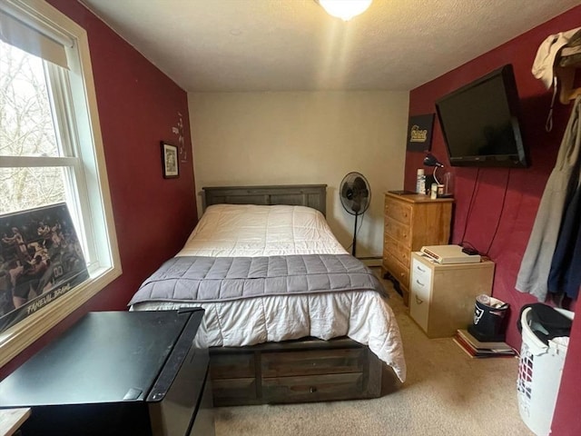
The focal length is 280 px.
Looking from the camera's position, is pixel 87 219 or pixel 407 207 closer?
pixel 87 219

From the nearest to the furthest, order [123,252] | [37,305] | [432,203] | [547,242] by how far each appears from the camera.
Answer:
[37,305], [547,242], [123,252], [432,203]

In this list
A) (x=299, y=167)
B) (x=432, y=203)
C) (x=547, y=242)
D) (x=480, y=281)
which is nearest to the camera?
(x=547, y=242)

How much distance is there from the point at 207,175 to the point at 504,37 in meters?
3.02

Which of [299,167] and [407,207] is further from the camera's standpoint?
[299,167]

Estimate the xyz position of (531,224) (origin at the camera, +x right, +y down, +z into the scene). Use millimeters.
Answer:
(1603, 45, 1868)

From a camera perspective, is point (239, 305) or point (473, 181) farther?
point (473, 181)

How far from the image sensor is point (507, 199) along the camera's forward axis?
2.05 m

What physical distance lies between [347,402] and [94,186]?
195 centimetres

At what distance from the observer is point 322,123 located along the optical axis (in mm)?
3418

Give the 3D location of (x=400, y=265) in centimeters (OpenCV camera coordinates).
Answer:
(111, 48, 284)

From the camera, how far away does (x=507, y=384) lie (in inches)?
69.8

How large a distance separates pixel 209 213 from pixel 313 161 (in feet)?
4.62

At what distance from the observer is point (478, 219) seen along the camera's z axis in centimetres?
234

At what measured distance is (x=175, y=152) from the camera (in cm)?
282

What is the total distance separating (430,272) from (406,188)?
1.63m

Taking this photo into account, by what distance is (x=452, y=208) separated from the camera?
2662 millimetres

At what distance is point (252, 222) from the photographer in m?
2.90

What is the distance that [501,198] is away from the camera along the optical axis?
211 centimetres

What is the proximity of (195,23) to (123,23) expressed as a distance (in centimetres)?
44

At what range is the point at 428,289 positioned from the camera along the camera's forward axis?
2.23 meters

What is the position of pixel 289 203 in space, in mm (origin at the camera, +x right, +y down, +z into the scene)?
(-17, -184, 3453)

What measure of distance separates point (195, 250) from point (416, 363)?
1.86 meters
